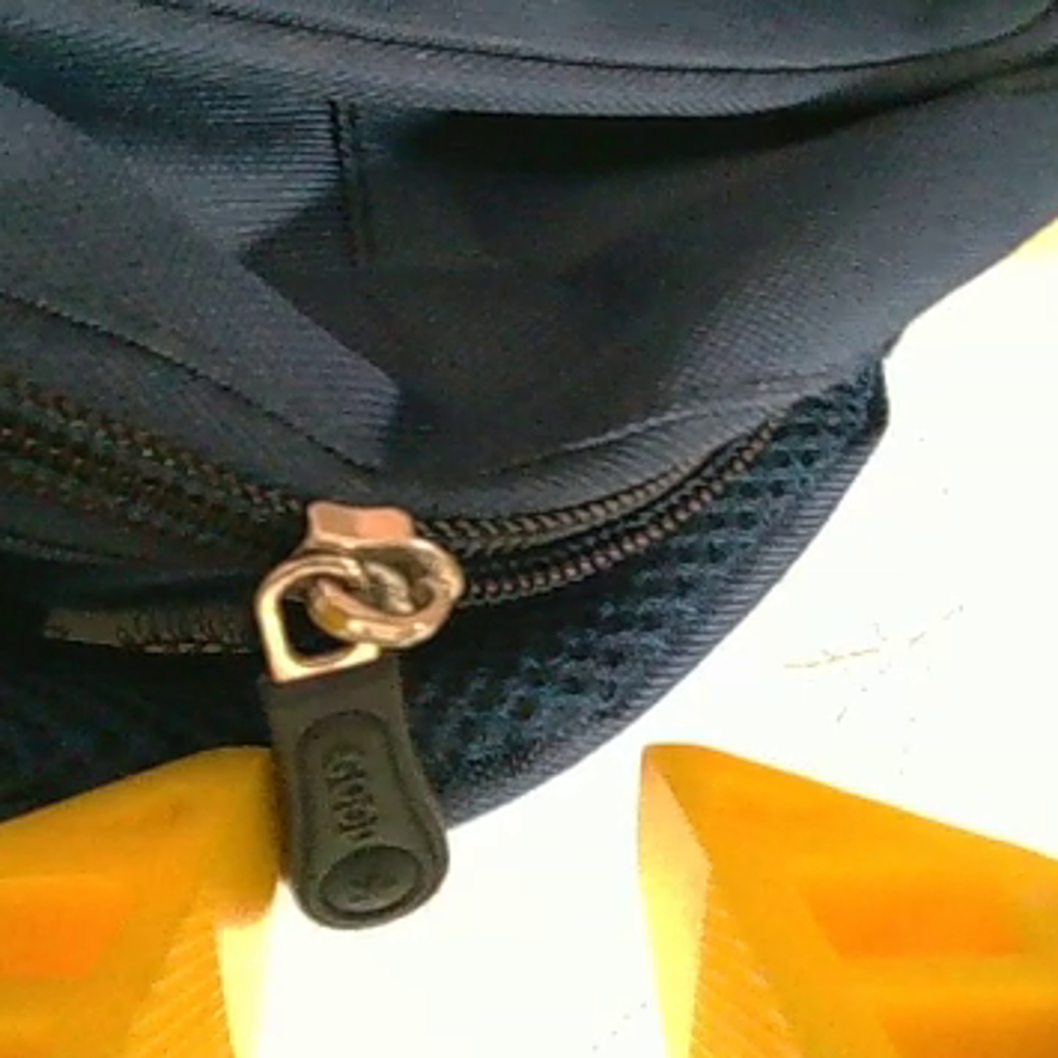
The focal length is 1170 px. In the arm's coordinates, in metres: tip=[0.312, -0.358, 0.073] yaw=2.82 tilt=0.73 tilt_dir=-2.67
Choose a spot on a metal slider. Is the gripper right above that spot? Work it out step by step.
Metal slider: pixel (359, 594)
Where the gripper would land: (426, 780)
Offset right in the image ≈ -0.009 m
Offset up in the image ≈ 0.017 m
Image right, in the arm's axes = (cos(yaw), sin(yaw)) = (cos(2.82), sin(2.82)) = (-0.949, 0.316)
Image up, in the arm's axes = (-sin(yaw), cos(yaw)) = (-0.316, -0.949)
Move = offset right · image right + offset up · image up = -0.009 · (-0.949, 0.316) + 0.017 · (-0.316, -0.949) = (0.003, -0.019) m
New position = tip + move = (0.312, -0.358) + (0.003, -0.019) = (0.315, -0.377) m
Length of the move = √(0.003² + (-0.019)²) = 0.019 m
Lined up (within 0.02 m)? 0.019 < 0.02, so yes
